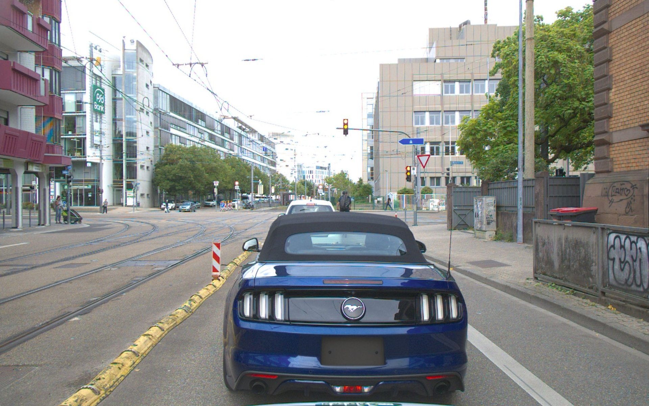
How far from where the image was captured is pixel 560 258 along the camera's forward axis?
28.8 feet

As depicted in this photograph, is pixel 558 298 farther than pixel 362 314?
Yes

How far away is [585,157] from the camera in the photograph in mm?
16174

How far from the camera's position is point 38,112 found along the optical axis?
30967 mm

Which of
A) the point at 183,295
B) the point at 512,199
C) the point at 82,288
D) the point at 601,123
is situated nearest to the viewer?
the point at 183,295

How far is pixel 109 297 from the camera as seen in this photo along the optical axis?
8.63m

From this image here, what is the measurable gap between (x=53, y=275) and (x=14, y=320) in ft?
15.2

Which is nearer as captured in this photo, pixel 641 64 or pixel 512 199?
pixel 641 64

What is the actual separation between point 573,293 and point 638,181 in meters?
4.00

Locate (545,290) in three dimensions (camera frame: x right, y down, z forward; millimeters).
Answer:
(3410, 1361, 8635)

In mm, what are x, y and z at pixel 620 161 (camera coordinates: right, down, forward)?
(6274, -789, 11778)

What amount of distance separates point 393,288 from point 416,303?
0.60ft

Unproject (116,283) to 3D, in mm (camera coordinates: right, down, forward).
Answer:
(-3903, 1452, 9998)

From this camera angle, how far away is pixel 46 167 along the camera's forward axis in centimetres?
3174

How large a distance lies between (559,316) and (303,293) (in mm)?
5126

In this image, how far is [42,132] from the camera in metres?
31.3

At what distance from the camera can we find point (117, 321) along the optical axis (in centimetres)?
685

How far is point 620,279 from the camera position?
23.8ft

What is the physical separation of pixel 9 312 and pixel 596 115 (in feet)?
39.6

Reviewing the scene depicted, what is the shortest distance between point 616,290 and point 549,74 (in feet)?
64.1

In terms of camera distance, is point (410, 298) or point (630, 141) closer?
point (410, 298)

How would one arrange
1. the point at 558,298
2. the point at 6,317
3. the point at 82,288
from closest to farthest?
the point at 6,317
the point at 558,298
the point at 82,288

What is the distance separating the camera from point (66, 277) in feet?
35.7
